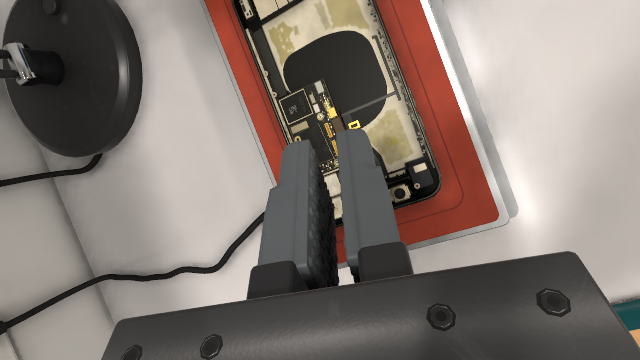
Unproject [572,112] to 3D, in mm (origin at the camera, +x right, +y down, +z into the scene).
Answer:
(160, -43, 214)

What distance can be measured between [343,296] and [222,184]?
0.258 m

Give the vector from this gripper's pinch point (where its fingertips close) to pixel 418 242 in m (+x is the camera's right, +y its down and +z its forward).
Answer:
(0.047, 0.036, 0.052)

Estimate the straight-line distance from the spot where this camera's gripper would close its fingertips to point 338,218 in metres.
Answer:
0.061

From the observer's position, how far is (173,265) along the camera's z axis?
0.339 metres

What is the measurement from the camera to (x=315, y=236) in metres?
0.097

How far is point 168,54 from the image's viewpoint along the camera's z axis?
0.301 meters

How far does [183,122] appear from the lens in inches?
12.12

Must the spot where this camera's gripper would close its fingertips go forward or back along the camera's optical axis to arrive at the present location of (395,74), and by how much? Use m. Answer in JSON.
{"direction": "forward", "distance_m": 0.038}

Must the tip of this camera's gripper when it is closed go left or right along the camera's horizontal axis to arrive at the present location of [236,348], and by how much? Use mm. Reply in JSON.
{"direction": "left", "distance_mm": 22}

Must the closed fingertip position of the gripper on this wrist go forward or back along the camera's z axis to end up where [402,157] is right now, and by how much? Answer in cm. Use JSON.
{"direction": "forward", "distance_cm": 4.4}

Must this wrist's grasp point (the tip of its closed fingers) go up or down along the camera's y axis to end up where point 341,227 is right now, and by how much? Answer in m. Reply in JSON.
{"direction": "down", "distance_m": 0.030}

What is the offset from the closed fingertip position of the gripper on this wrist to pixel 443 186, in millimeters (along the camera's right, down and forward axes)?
(57, 6, 41)

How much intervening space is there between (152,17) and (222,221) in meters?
0.192

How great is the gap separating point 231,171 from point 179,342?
241 millimetres

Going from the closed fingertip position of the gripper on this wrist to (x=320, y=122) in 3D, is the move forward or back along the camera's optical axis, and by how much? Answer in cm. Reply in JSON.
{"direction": "forward", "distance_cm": 5.2}

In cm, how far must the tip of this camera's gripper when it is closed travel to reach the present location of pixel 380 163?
5.5

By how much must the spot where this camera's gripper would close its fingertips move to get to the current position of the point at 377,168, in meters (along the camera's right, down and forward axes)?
(0.011, -0.001, -0.033)

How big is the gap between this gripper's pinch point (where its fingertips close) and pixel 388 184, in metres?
0.056

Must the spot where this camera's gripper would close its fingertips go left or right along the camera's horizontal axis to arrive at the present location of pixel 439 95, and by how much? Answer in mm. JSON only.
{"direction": "right", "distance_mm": 53}
